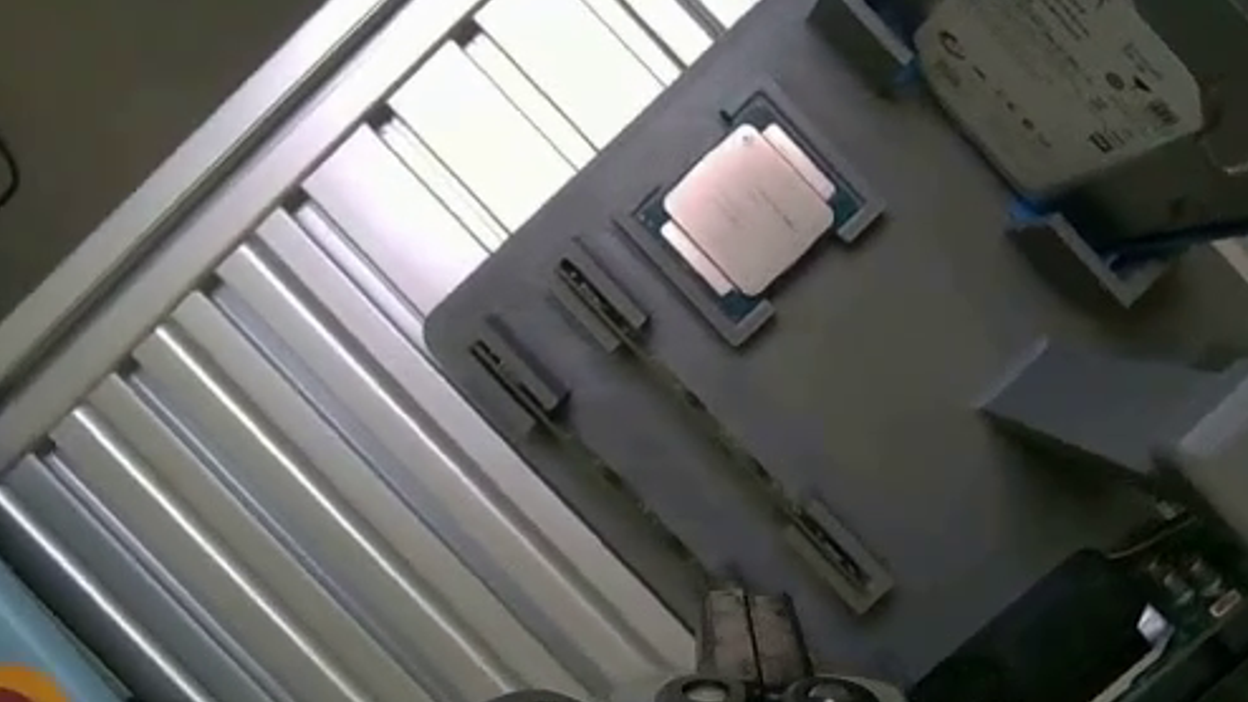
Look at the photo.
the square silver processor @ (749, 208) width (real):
5 centimetres
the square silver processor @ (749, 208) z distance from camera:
30 centimetres
